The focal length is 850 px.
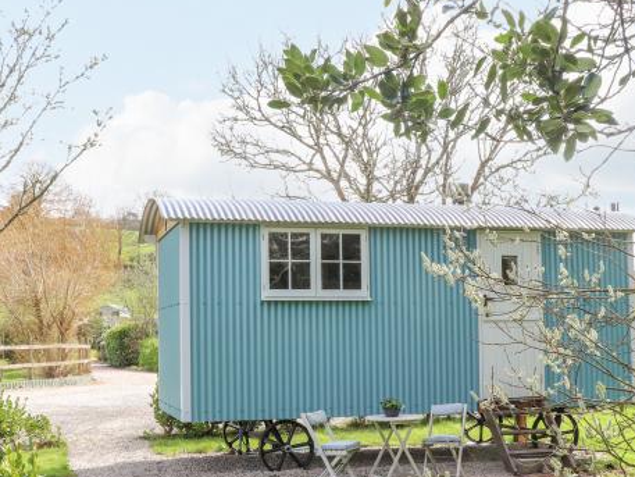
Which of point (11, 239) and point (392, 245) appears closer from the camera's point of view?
point (392, 245)

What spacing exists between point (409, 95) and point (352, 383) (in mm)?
7545

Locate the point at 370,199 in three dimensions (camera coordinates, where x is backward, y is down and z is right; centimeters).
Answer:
(-2053, -93, 127)

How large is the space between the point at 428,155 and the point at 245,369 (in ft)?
38.6

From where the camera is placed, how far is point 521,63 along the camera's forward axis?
9.33ft

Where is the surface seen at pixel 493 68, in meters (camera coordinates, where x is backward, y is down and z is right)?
(-2.90, -0.57, 0.60)

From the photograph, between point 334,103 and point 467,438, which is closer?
point 334,103

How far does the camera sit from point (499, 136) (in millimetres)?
3102

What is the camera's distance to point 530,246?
10901 millimetres

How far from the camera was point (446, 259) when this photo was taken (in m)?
10.6

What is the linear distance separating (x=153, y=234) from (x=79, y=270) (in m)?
11.4

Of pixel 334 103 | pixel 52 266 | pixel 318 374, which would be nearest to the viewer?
pixel 334 103

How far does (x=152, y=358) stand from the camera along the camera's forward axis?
2567 cm

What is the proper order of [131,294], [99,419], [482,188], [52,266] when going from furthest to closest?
1. [131,294]
2. [52,266]
3. [99,419]
4. [482,188]

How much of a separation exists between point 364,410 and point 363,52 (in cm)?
766

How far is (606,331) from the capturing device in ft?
35.4

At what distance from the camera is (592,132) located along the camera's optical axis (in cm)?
274

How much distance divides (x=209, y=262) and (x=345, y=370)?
6.81 ft

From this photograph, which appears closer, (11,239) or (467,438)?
(467,438)

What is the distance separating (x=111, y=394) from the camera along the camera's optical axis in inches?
754

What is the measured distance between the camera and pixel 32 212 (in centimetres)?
2259

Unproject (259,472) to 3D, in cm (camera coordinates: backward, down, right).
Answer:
(-994, 277, -69)

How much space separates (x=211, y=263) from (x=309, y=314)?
1.31 m
